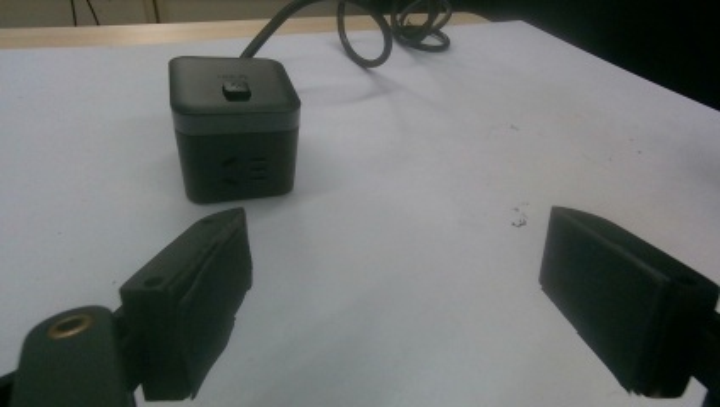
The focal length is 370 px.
- In this image, which is closer: the spot at column 72, row 83 or the cube located at column 235, row 128?
- the cube located at column 235, row 128
- For this image, determine the depth of the spot at column 664, row 356.
- 6.0 centimeters
- Find the depth of the spot at column 309, row 26.
- 46.3 centimeters
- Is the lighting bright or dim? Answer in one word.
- Dim
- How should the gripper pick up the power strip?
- By its sides, avoiding the cord
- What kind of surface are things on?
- They are on a flat, white surface with a few dark marks.
